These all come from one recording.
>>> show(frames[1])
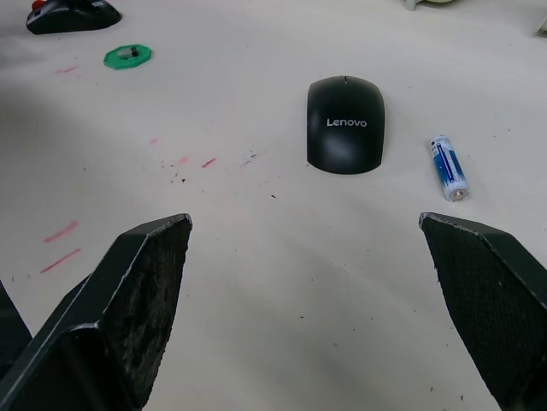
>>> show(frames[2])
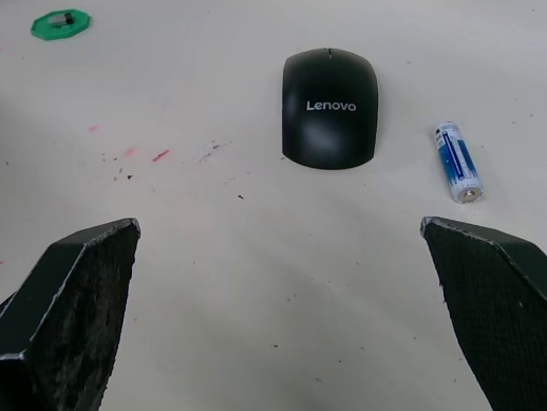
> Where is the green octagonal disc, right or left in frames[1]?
Left
